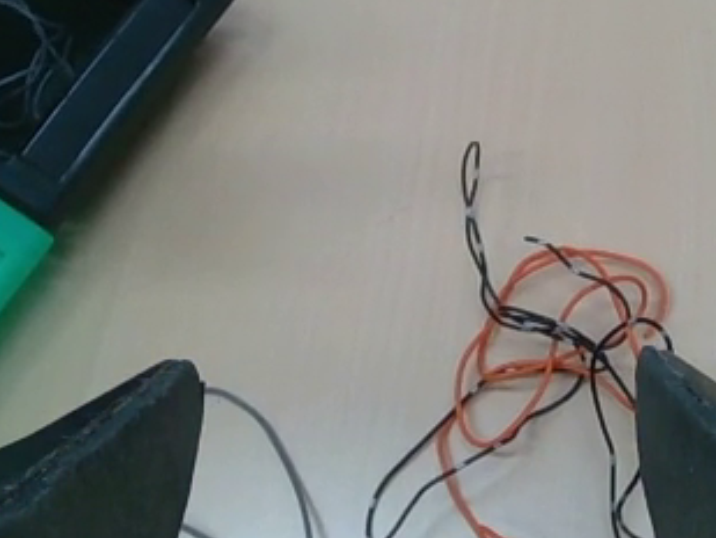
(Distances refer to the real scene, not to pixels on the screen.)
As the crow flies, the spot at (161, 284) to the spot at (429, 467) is 131 millimeters.
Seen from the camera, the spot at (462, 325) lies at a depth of 308 millimeters.
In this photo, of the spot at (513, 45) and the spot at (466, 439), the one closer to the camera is the spot at (466, 439).
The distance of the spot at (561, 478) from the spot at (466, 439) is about 33 millimeters.
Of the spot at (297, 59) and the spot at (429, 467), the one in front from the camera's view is the spot at (429, 467).
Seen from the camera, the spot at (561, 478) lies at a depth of 275 millimeters.
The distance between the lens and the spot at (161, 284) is 357 millimeters.
